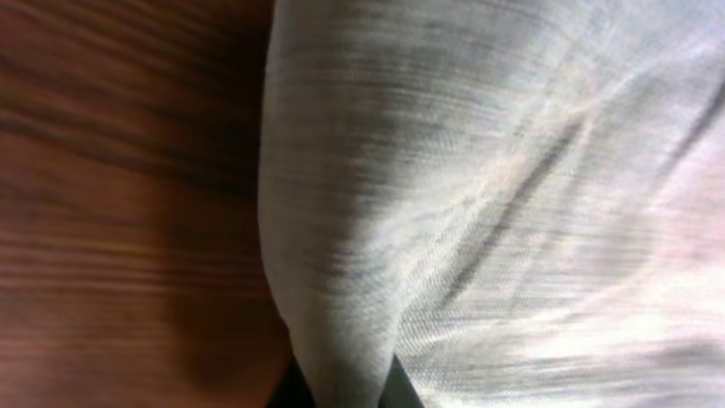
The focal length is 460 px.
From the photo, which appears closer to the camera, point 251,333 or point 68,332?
point 68,332

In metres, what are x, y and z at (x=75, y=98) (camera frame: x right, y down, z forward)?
(-0.050, -0.018, 0.078)

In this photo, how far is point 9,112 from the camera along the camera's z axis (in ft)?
0.242

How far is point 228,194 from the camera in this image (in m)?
0.096

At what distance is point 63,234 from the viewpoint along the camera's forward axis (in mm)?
82

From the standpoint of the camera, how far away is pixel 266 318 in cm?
10.8

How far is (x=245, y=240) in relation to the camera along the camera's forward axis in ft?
0.330

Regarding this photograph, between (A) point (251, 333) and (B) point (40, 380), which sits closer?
(B) point (40, 380)

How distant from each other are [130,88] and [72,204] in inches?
0.93

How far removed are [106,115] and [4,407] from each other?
2.29 inches

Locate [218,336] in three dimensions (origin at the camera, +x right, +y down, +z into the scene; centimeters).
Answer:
(-3.2, 3.0, 10.2)

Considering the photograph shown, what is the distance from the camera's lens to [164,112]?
8.6cm

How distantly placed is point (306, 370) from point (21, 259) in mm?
54

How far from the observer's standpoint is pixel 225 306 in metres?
0.102

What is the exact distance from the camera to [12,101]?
2.90 inches

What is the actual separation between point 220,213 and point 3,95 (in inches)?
1.65

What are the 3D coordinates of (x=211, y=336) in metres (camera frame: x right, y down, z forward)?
(-0.034, 0.030, 0.102)

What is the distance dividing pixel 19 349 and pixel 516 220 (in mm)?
115

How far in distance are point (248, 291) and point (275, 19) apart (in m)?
0.059

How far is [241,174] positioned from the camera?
0.097 meters

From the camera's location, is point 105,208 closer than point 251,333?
Yes
